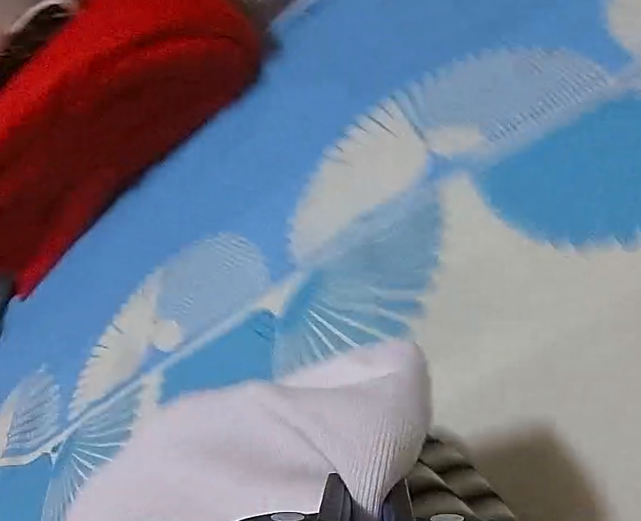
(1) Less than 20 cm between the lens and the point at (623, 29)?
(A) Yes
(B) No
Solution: B
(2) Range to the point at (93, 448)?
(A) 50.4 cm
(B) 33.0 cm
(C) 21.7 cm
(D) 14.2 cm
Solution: A
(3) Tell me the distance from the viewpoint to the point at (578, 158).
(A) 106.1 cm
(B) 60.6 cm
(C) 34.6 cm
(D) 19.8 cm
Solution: C
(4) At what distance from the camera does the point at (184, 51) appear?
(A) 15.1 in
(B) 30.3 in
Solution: B
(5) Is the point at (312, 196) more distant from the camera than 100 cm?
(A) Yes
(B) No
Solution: B
